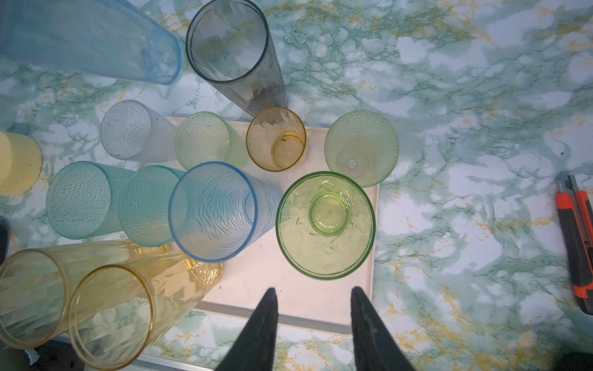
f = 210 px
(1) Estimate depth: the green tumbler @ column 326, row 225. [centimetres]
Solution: roughly 30.7 cm
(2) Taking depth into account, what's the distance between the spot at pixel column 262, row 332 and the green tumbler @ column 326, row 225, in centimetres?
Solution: roughly 24.5 cm
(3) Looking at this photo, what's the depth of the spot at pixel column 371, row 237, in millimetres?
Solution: roughly 169 mm
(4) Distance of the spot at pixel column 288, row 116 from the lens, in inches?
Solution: roughly 10.2 in
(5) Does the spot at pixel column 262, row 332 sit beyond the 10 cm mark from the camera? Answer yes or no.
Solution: no
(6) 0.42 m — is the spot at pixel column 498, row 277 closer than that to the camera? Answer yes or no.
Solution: yes
